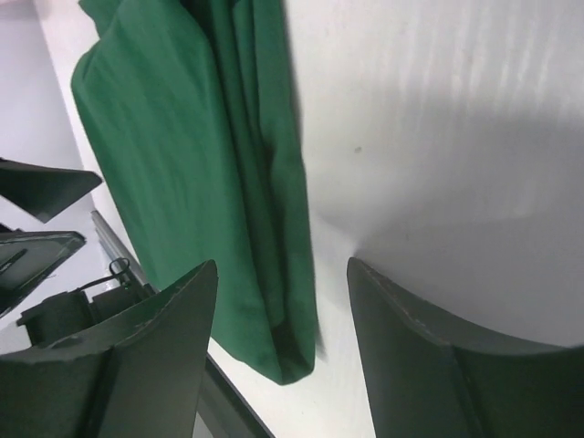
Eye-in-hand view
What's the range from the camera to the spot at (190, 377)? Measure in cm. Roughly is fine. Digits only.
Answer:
12
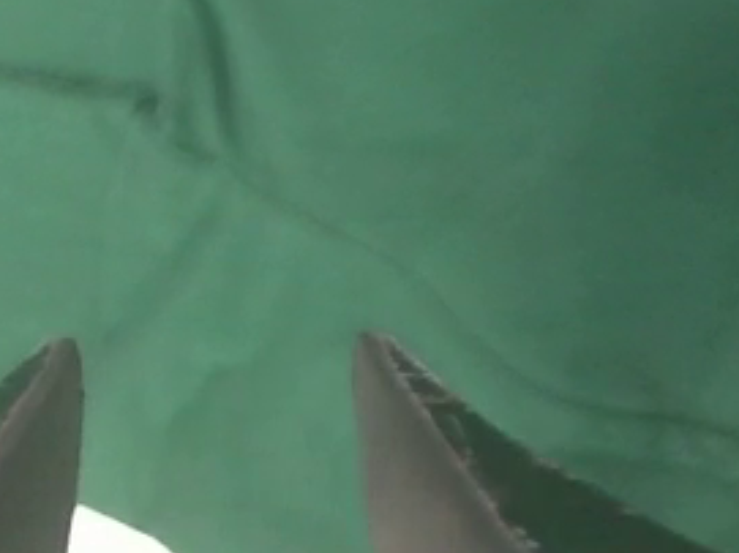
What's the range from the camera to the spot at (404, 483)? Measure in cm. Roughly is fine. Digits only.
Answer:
12
